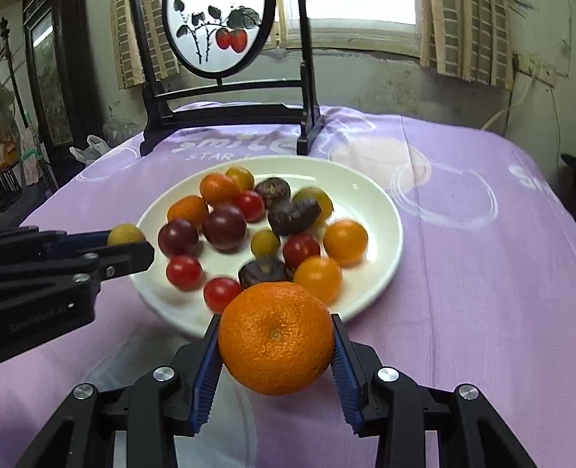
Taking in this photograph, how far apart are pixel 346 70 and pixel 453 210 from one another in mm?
874

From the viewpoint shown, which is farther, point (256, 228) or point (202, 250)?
point (256, 228)

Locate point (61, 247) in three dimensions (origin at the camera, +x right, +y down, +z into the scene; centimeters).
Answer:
(-13.3, 0.6, 12.5)

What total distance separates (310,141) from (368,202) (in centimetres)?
20.3

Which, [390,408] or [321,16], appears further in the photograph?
[321,16]

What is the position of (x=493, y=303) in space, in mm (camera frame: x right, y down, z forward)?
(183, 58, 193)

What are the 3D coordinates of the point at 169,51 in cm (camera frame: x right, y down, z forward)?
(-49.9, -80.3, 94.8)

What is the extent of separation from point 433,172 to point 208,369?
0.379m

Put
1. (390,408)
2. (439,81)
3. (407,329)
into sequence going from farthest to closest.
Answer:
1. (439,81)
2. (407,329)
3. (390,408)

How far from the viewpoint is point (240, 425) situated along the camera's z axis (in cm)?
14.7

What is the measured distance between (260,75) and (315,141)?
0.774 m

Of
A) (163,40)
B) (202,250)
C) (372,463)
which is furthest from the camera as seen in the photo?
(163,40)

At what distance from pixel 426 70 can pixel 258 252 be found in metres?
1.006

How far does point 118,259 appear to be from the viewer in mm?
127

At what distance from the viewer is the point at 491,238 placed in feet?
0.816

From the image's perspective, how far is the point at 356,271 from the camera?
0.233 metres

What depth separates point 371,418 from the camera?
0.198 ft

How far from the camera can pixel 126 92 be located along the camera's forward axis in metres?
1.223

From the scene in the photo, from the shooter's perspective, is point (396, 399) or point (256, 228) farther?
point (256, 228)

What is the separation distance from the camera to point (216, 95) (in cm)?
112.9

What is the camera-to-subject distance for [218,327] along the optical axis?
10.4 cm

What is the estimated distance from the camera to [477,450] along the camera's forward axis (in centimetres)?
4.1

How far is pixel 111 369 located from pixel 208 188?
196mm
